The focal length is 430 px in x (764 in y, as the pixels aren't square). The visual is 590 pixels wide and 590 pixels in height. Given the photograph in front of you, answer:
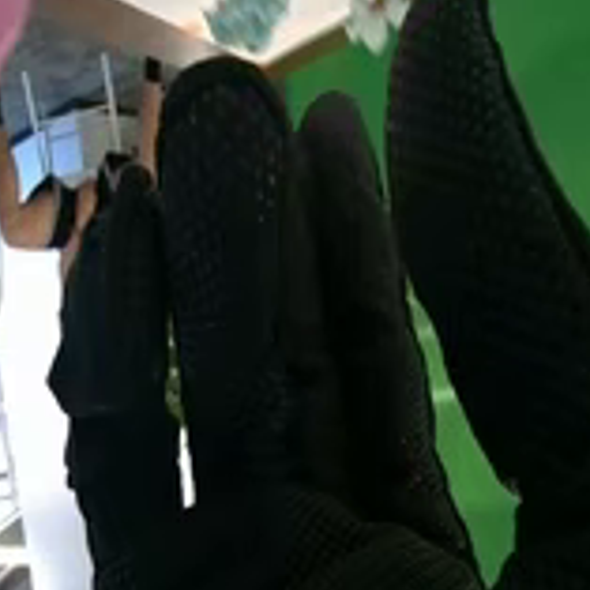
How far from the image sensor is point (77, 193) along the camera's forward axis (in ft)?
7.233

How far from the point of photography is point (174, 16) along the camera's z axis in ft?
0.834

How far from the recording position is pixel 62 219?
218.5cm

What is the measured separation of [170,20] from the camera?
0.842 feet

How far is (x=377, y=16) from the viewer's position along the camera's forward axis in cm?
27.5

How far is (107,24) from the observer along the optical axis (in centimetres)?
23.5

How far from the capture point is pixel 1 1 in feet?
0.354
